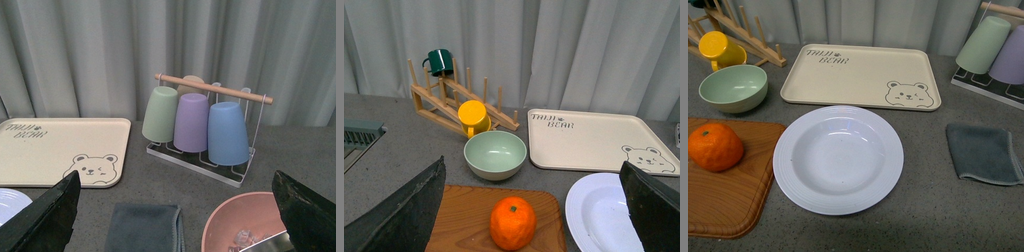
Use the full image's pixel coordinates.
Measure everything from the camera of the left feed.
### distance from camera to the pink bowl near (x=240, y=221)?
About 34 cm.

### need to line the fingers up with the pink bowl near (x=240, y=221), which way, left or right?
Right.

